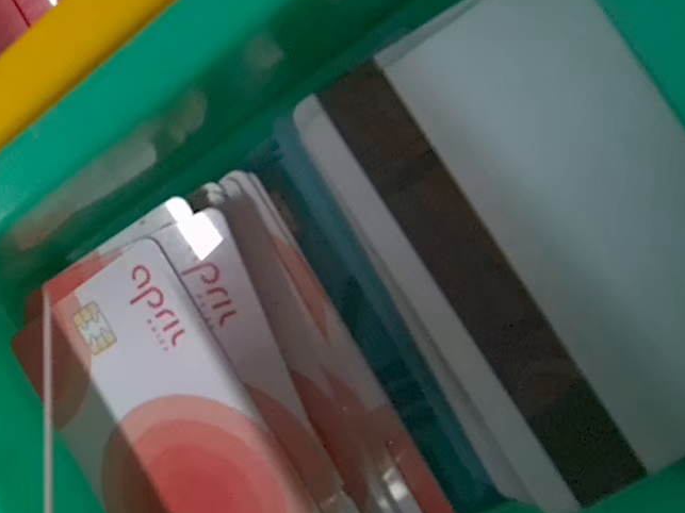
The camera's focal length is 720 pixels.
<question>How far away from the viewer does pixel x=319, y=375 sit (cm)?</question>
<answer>Roughly 16.8 cm.</answer>
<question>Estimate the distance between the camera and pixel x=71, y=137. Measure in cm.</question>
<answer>Roughly 10.3 cm.</answer>
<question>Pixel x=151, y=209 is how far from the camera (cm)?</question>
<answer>Roughly 17.0 cm.</answer>
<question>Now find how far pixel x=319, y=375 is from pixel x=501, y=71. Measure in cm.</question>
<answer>Roughly 6.7 cm.</answer>
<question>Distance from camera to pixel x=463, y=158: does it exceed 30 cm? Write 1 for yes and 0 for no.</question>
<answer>0</answer>
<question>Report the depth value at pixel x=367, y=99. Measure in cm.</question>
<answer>Roughly 15.2 cm.</answer>
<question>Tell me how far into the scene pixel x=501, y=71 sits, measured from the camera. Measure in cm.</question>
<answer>Roughly 15.5 cm.</answer>
